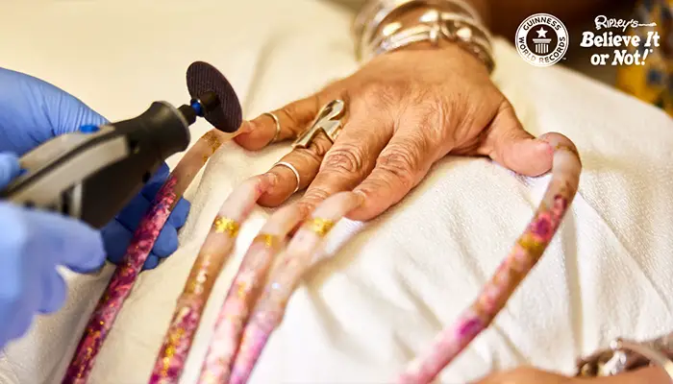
Q: Can u tell how long the sanding disc attachment at 220,89 is
(a) 3.7 centimeters
(b) 7.1 centimeters
A: a
Q: Compute the depth of the sanding disc attachment at 220,89 in camera coordinates.
(a) 75.2 centimeters
(b) 43.8 centimeters
A: b
